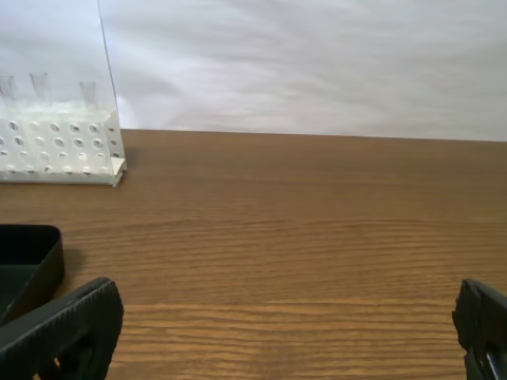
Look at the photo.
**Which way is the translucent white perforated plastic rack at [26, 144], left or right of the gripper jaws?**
Left

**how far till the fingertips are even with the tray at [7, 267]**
Around 13.8 cm

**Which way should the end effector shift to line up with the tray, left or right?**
Left

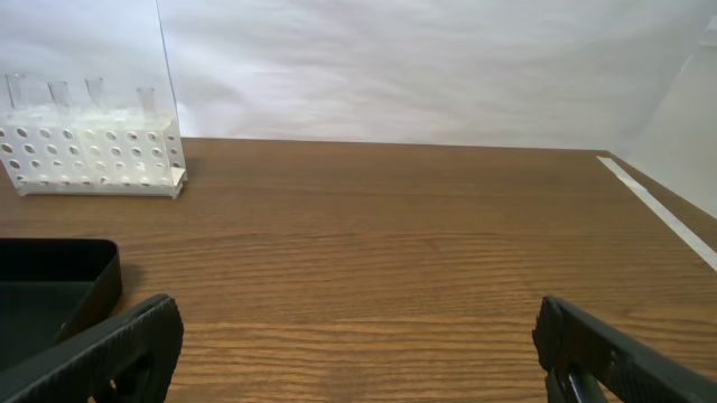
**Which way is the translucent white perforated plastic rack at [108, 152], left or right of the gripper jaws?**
Left

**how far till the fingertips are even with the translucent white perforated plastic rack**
Around 28.7 cm

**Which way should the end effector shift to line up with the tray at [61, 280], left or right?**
Left

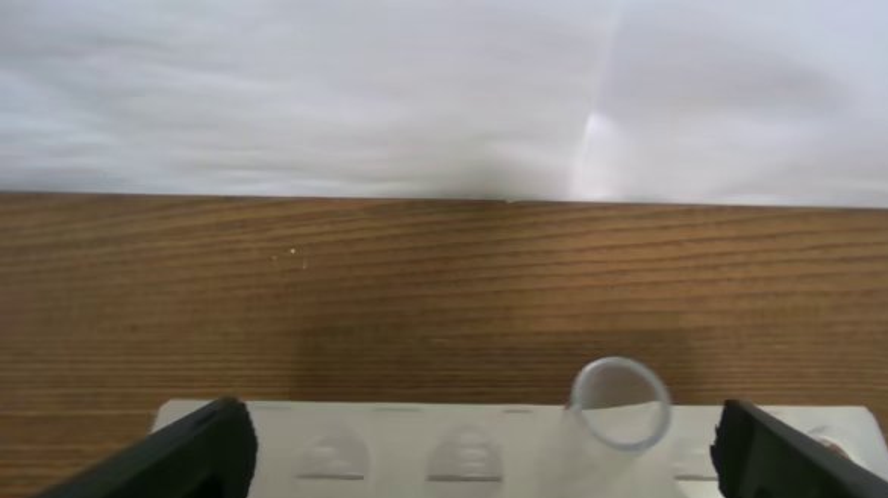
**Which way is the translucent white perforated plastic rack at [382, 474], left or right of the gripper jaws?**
Left

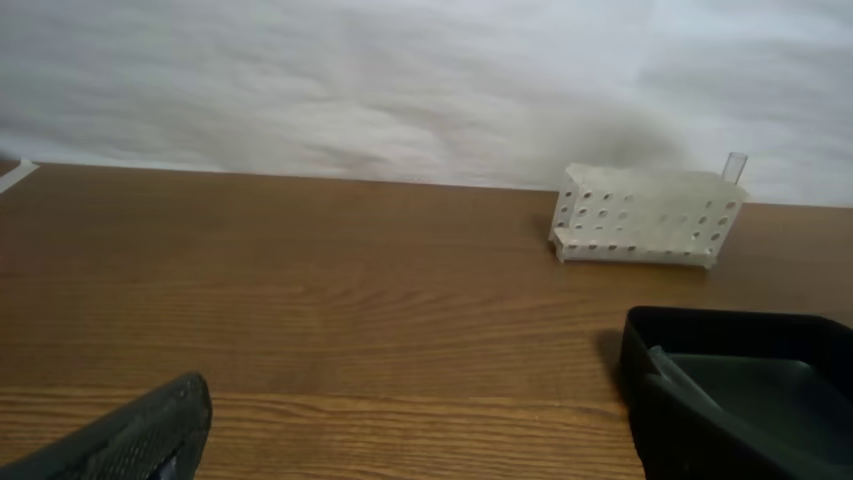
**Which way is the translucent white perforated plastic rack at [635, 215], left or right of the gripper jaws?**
Right

